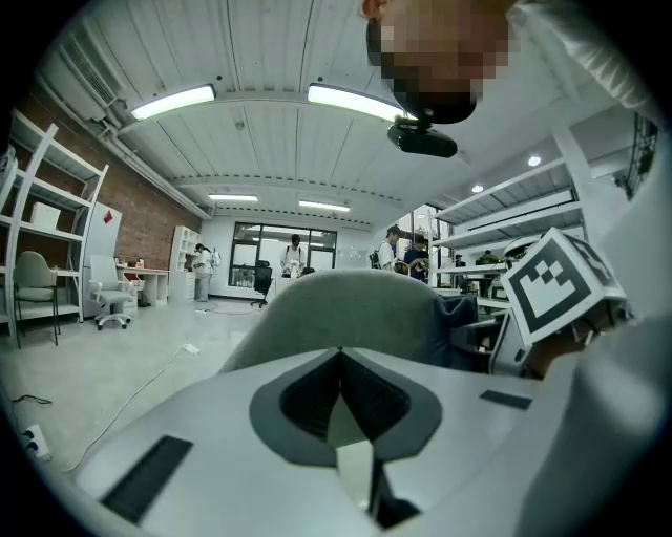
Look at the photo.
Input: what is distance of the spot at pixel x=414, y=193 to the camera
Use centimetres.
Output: 329.1 cm
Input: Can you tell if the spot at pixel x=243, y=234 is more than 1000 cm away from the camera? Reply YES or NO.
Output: NO
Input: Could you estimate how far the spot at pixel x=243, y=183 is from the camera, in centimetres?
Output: 289.4 cm
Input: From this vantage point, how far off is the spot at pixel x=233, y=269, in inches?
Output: 170.5 in
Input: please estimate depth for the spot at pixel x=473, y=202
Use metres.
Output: 1.532 m
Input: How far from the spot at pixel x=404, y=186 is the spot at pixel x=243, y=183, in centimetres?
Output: 350.4 cm
